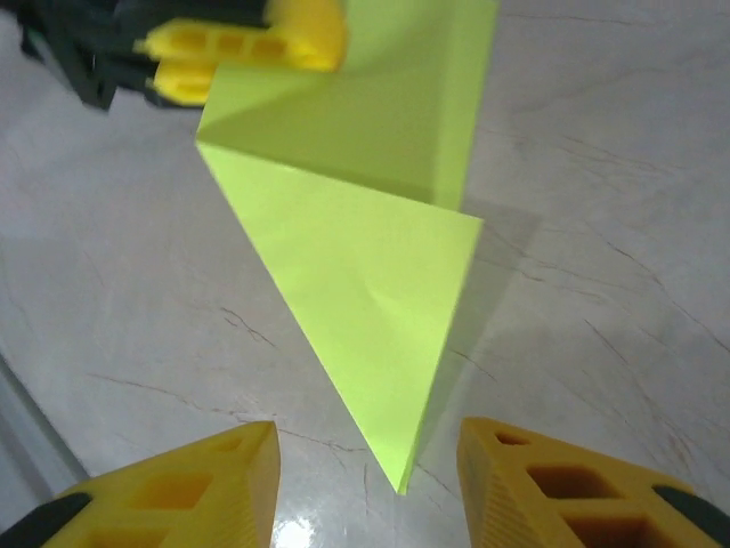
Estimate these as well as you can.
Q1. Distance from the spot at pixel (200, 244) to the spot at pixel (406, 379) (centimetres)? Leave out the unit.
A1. 11.6

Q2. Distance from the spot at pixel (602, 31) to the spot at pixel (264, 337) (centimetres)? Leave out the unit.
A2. 17.0

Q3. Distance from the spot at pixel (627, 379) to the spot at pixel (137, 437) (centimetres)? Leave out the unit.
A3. 18.4

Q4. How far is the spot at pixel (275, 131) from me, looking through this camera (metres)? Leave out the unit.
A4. 0.146

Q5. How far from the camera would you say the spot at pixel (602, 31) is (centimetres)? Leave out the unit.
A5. 16.1

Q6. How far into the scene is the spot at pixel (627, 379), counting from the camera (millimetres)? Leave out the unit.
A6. 132

